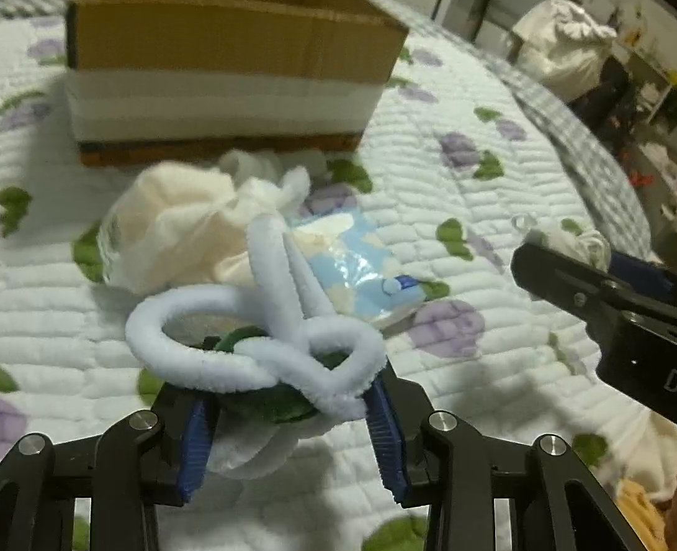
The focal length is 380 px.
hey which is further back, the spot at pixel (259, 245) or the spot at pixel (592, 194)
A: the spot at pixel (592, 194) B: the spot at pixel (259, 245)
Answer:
A
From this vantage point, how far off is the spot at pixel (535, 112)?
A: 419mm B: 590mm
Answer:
A
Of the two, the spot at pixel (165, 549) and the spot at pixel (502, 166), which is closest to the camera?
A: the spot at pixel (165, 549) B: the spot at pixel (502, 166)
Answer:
A
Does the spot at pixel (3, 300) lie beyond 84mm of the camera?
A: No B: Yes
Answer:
B
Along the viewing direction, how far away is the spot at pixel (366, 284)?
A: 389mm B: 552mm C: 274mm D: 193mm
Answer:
D
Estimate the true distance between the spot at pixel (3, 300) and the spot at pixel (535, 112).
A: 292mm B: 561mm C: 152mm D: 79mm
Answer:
B
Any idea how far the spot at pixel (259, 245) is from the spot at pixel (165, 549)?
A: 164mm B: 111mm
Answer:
B
